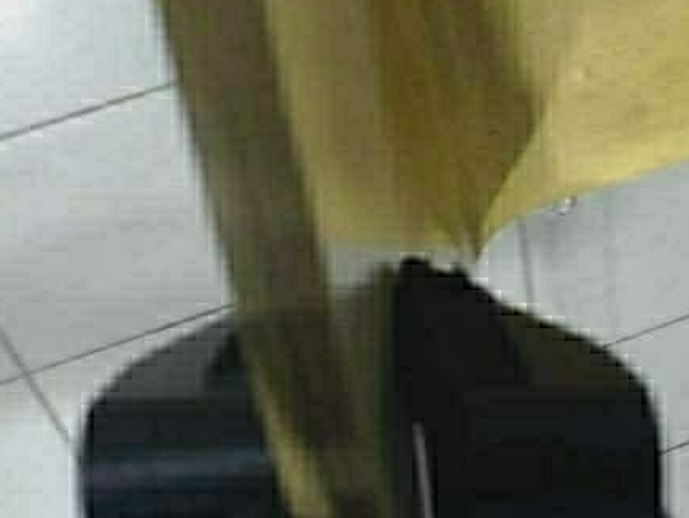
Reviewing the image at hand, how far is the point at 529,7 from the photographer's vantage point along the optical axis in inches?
28.32

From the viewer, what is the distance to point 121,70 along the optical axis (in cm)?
80.3

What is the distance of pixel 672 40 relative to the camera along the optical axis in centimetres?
75.5

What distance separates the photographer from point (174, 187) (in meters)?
0.871

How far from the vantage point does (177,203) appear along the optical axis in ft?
2.885

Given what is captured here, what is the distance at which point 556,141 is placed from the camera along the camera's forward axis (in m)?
0.780

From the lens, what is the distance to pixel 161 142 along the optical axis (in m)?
0.840

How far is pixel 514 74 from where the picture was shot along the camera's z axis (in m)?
0.742
